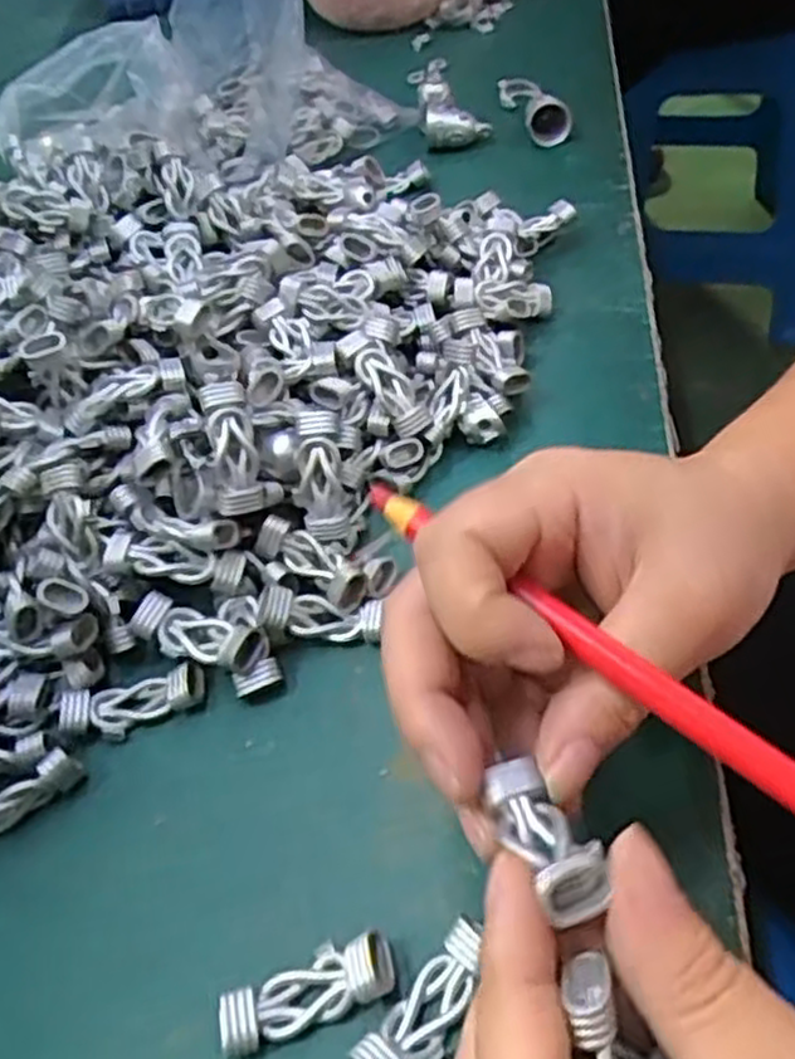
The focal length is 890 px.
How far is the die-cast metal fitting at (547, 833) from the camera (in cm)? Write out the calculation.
Edge pixels: (500, 762), (597, 918)
Physical size ≈ 3.9 cm
Apparent size = √((597 − 500)² + (918 − 762)²) = 184 px
Depth = focal length × physical size ÷ apparent size = 890 × 3.9 ÷ 184 = 18.9 cm
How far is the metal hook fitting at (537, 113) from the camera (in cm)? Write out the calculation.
Edge pixels: (506, 77), (564, 143)
Physical size ≈ 5.2 cm
Apparent size = √((564 − 506)² + (143 − 77)²) = 88 px
Depth = focal length × physical size ÷ apparent size = 890 × 5.2 ÷ 88 = 52.6 cm
